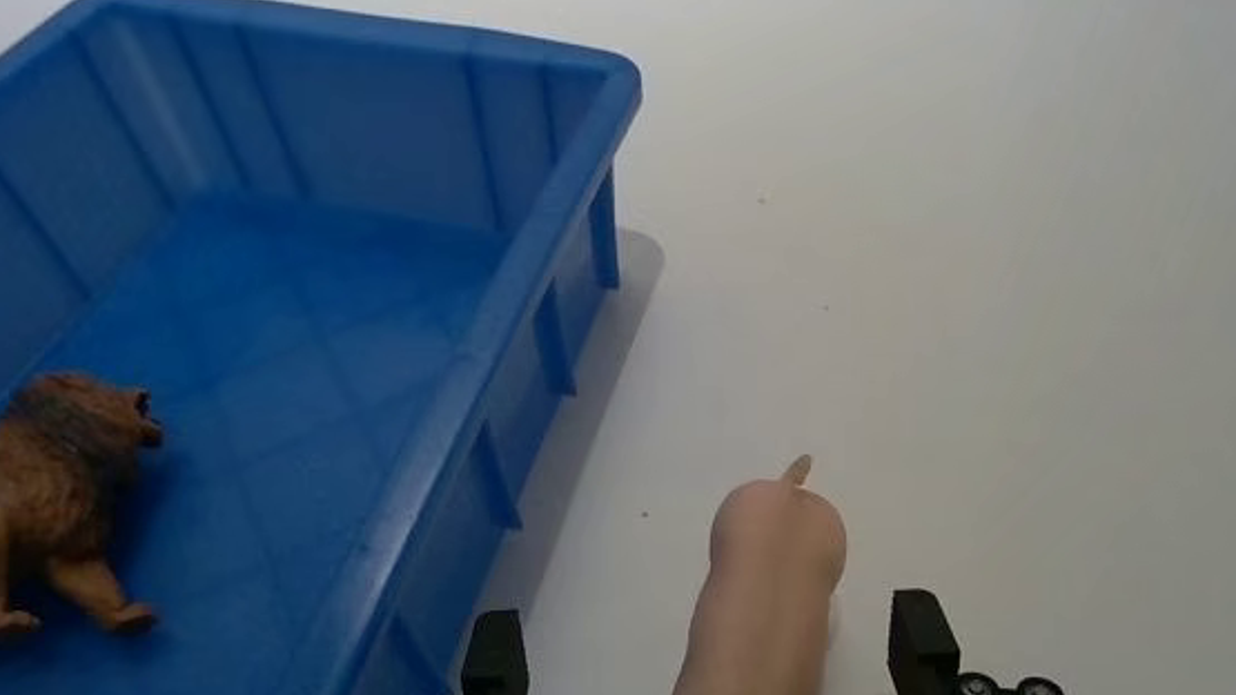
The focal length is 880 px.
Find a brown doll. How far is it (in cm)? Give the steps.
Pixel: (52, 493)
Edges: (67, 375), (67, 600)
Size in pixels = 600 − 375 = 225 px
Real size ≈ 5.6 cm
Depth = focal length × real size ÷ size in pixels = 880 × 5.6 ÷ 225 = 21.9 cm
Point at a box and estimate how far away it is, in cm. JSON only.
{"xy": [577, 79], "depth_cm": 24.8}
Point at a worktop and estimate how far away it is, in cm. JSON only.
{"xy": [1043, 268], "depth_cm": 30.5}
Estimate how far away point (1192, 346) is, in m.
0.283
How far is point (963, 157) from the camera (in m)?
0.340
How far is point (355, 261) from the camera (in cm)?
29.3
